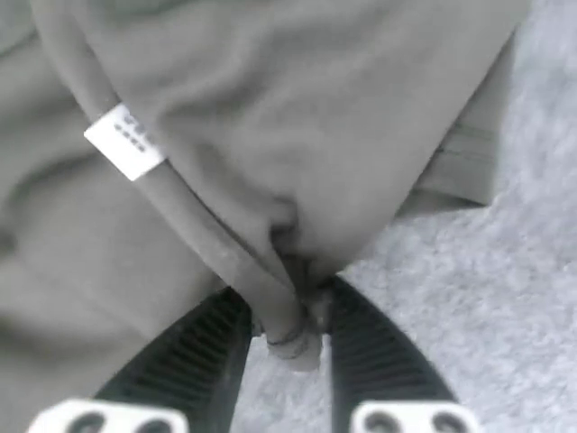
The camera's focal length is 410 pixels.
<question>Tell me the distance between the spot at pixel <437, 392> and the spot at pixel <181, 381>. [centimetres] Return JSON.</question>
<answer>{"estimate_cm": 5.2}</answer>
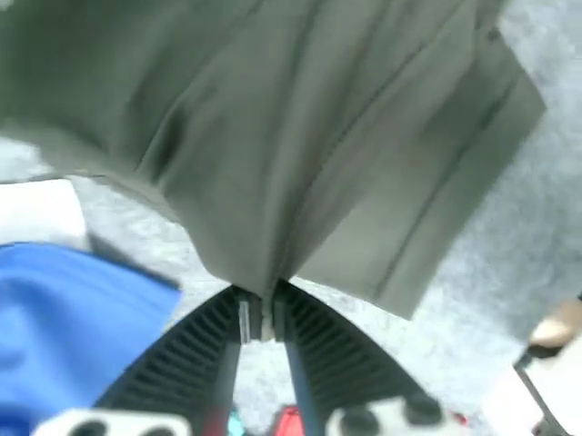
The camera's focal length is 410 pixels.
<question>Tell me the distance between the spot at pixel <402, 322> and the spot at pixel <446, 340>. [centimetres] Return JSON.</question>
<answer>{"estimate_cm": 2.6}</answer>
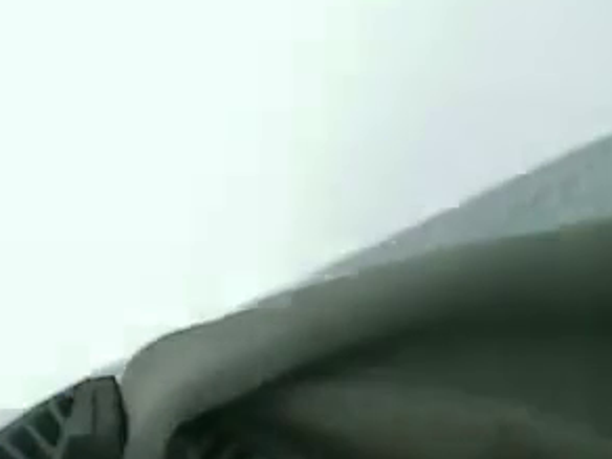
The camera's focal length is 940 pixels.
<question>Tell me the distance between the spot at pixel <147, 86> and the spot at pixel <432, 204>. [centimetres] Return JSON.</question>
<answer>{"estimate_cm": 19.2}</answer>
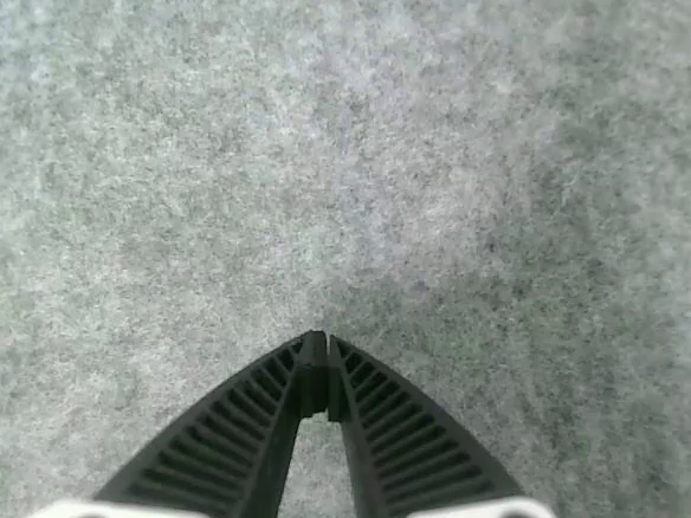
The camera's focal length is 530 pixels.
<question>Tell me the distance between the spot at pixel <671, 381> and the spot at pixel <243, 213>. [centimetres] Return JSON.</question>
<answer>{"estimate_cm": 11.3}</answer>
